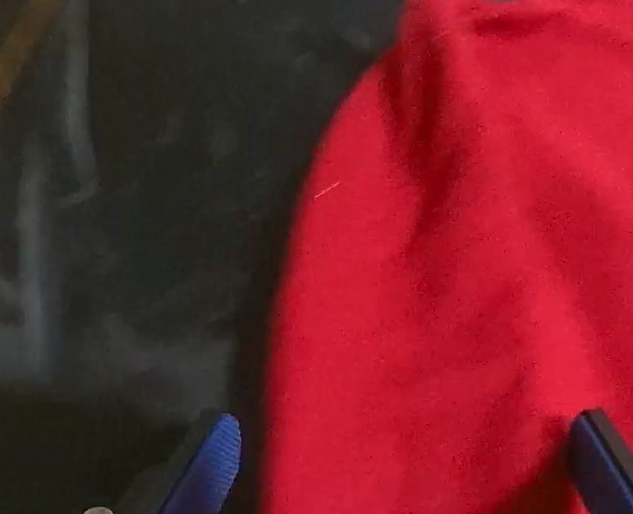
How much more distant than the spot at (x=520, y=299) is the spot at (x=575, y=141)? Reply in plain English.
3.1 cm more distance.

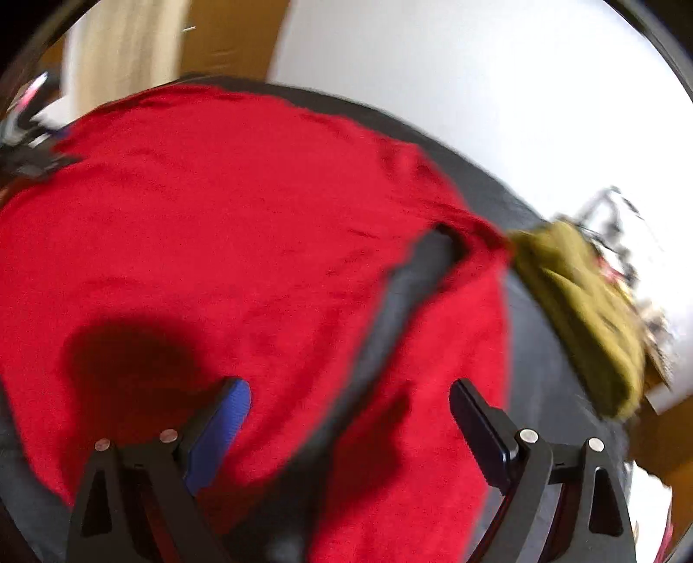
How much more distant than the spot at (x=526, y=393) is the spot at (x=522, y=341)? Reply in plain English.
3.1 cm more distance.

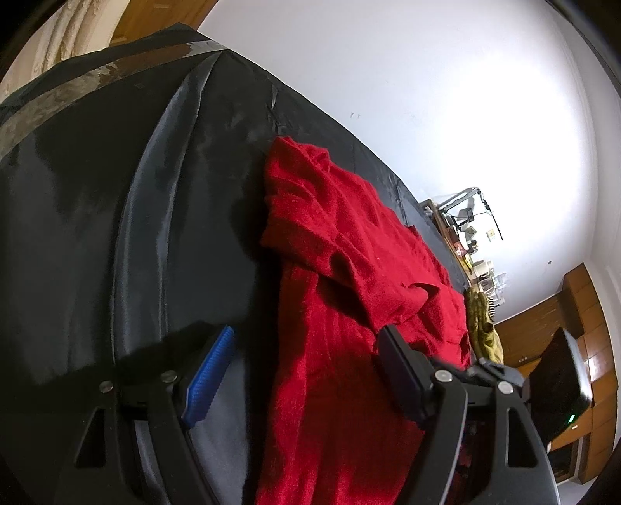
How much more distant than the spot at (x=135, y=356) is the spot at (x=302, y=239)? Reply in plain English.
6.7 cm more distance.

